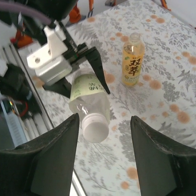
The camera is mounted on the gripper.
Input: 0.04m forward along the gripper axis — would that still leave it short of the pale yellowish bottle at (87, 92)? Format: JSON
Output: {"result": true}
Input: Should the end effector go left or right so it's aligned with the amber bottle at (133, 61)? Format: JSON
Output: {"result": "right"}
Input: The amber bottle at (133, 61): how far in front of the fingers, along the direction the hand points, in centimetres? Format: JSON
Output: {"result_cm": 29.2}
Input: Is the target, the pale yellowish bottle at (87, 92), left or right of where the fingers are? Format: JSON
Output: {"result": "left"}
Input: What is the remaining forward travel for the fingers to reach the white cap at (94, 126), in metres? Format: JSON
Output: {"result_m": 0.008}
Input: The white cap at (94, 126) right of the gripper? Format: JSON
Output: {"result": false}
